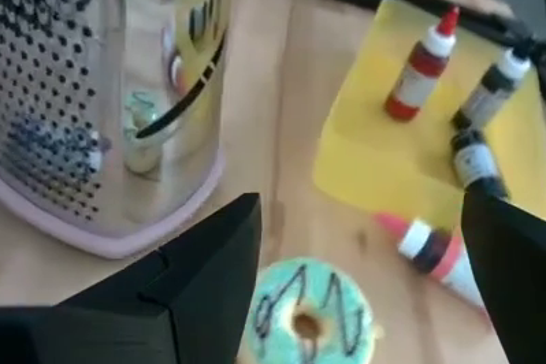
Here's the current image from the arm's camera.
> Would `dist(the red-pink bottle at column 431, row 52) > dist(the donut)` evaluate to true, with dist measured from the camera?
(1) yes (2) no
1
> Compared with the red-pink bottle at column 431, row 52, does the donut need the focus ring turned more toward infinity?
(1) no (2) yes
1
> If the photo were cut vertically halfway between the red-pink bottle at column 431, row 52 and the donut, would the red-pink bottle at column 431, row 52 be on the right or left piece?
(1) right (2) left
1
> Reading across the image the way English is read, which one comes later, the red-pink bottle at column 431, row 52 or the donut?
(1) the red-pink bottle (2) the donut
1
